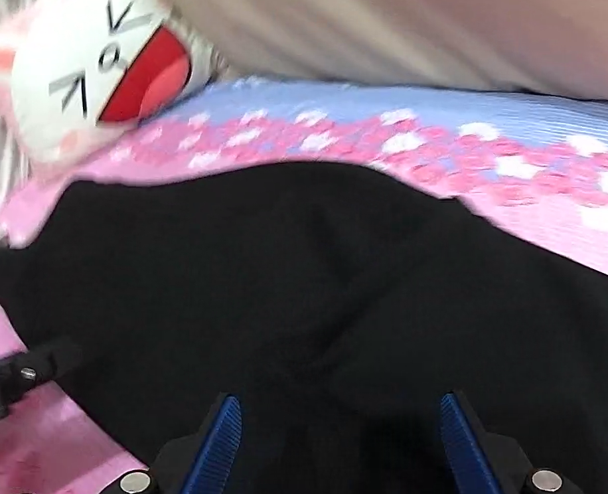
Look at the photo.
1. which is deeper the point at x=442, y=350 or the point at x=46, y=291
point at x=46, y=291
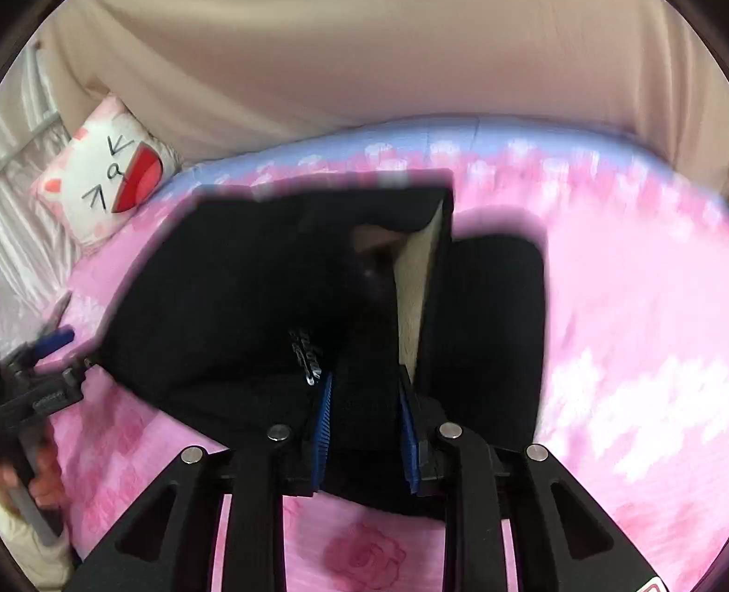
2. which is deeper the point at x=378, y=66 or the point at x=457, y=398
point at x=378, y=66
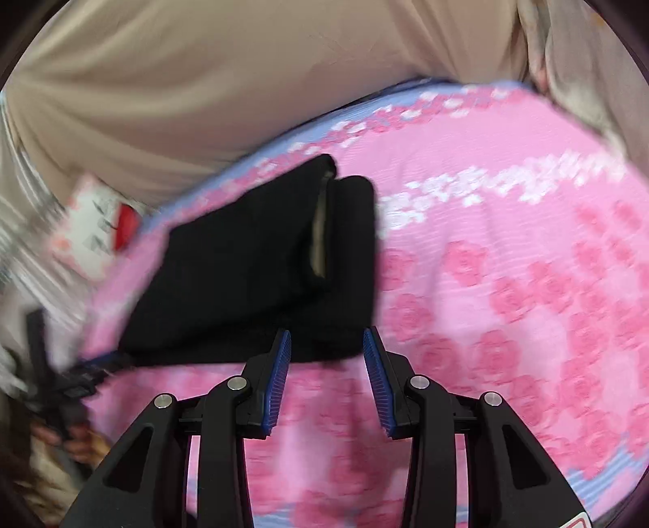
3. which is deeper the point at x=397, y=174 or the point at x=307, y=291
point at x=397, y=174
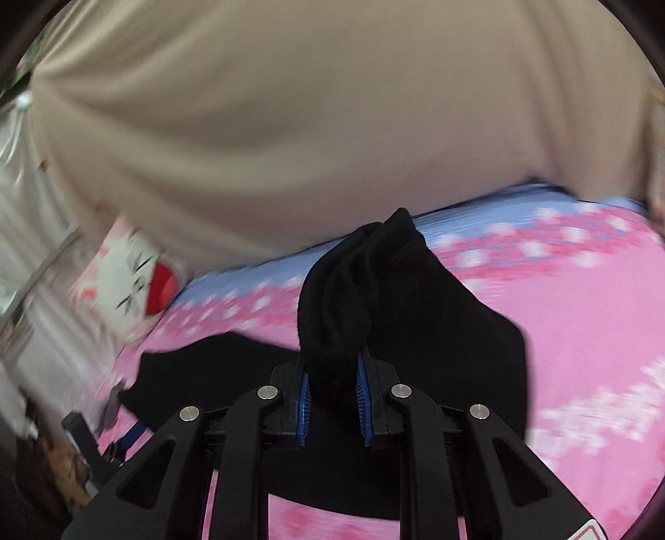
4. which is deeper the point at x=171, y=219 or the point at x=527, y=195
point at x=171, y=219
